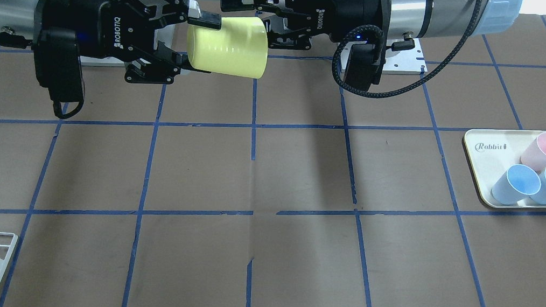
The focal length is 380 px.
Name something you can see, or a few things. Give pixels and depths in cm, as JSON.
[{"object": "cream rabbit tray", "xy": [490, 153], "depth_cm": 95.4}]
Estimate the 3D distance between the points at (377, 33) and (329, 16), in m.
0.06
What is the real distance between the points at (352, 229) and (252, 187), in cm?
24.7
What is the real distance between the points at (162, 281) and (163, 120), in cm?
40.4
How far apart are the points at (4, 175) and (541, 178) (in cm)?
122.7
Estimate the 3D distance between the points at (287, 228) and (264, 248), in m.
0.07
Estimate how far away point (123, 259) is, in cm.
78.9
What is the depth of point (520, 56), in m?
1.15
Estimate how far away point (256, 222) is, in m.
0.84
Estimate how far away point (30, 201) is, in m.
0.84
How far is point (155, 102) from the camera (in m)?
0.99
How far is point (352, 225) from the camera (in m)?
0.85
